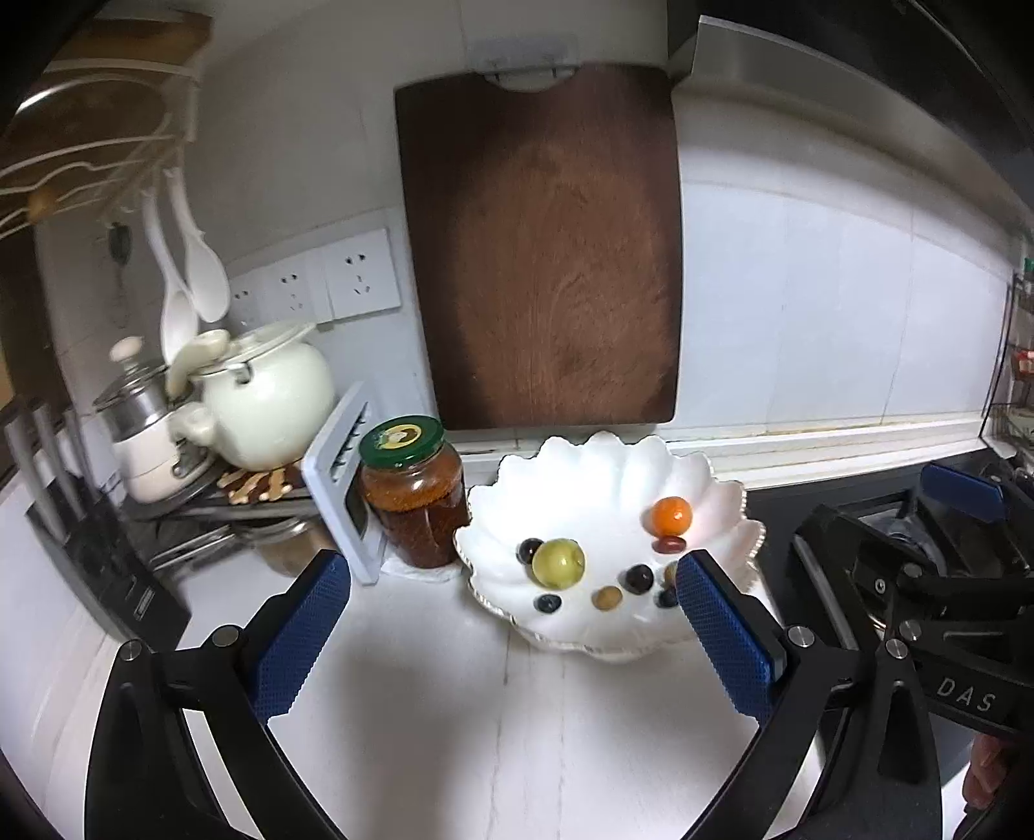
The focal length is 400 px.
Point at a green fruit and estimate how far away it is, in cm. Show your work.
Pixel: (558, 564)
Edge pixels: (531, 564), (585, 564)
Size in the image = 585 - 531 = 54 px
Physical size ≈ 4.9 cm
Depth = focal length * physical size / size in the image = 400 * 4.9 / 54 = 36.3 cm
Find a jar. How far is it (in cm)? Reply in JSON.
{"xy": [414, 498], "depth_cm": 34.5}
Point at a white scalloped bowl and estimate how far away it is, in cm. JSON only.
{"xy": [582, 479], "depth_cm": 46.1}
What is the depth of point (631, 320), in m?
0.372
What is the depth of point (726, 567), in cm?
31.5
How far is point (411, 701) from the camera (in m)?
0.274
